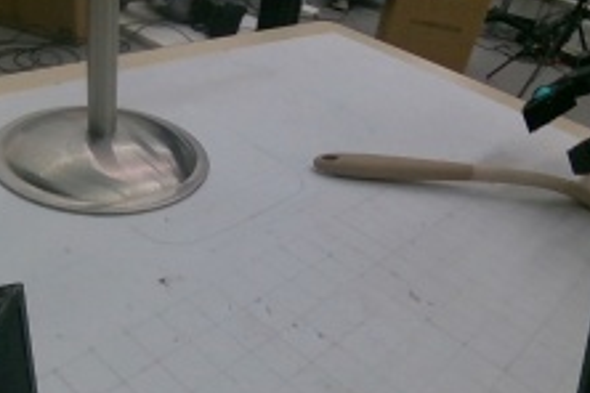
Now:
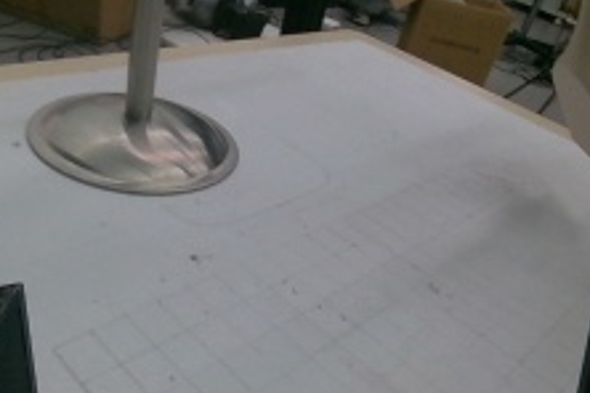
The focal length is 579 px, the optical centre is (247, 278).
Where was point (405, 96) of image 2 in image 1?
[381, 90]
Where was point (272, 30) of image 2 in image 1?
[250, 21]
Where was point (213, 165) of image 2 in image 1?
[183, 178]
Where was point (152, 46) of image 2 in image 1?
[110, 56]
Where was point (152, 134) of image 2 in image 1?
[119, 148]
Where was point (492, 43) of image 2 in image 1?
[474, 22]
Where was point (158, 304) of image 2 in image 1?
[125, 334]
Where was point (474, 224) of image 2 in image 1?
[455, 222]
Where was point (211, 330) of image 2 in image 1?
[181, 359]
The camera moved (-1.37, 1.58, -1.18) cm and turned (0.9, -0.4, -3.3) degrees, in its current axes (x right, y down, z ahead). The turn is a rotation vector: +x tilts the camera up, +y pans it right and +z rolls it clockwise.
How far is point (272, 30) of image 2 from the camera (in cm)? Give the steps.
Match in image 1: (250, 21)
Lens distortion: small
Corrected for the turn = (250, 21) rotated by (-0.9, 0.4, 3.3) degrees = (268, 32)
Shift in x = 268 - 272 = -4 px, too small to triangulate
Depth by eye ≈ 242.5 cm
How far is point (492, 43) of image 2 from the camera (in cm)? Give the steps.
Match in image 1: (474, 22)
Lens distortion: small
Corrected for the turn = (474, 22) rotated by (-0.9, 0.4, 3.3) degrees = (491, 46)
Shift in y = 46 - 43 = 3 px, too small to triangulate
Depth by eye ≈ 253.9 cm
